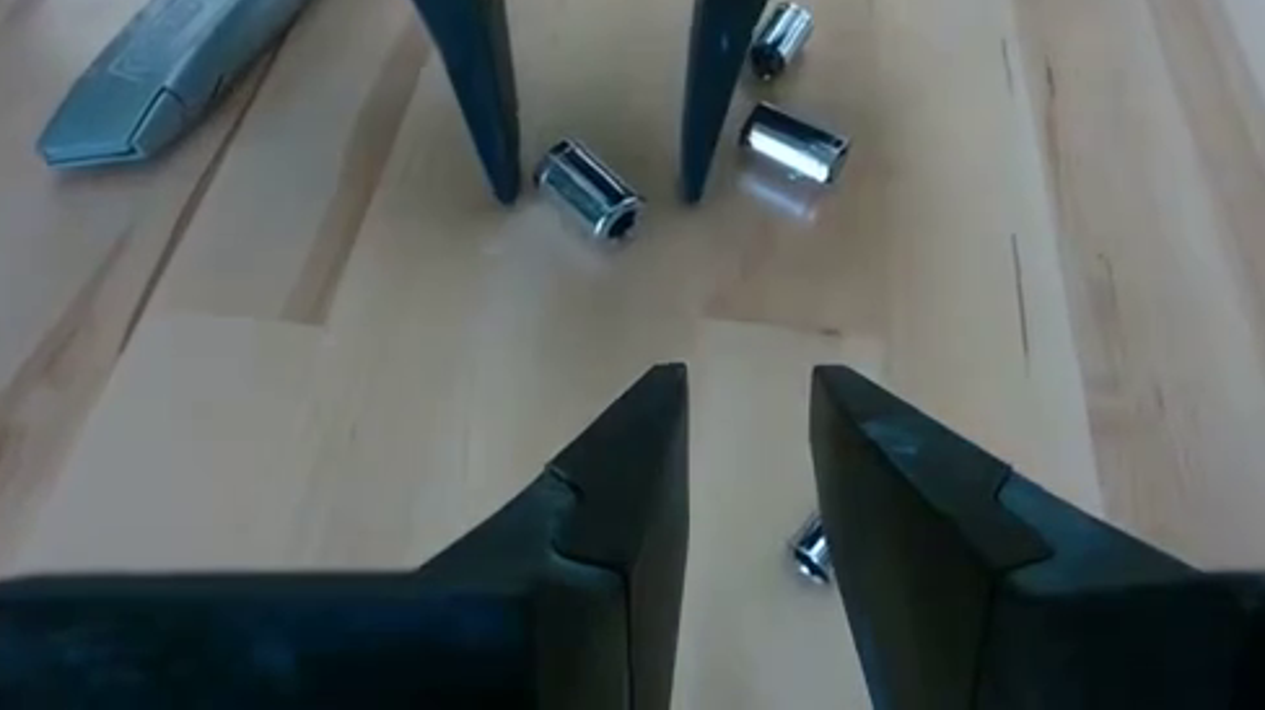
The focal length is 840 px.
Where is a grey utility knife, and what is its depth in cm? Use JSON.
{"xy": [159, 76], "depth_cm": 21.8}
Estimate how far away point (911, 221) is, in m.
0.219
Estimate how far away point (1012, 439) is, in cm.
18.6
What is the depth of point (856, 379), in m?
0.099
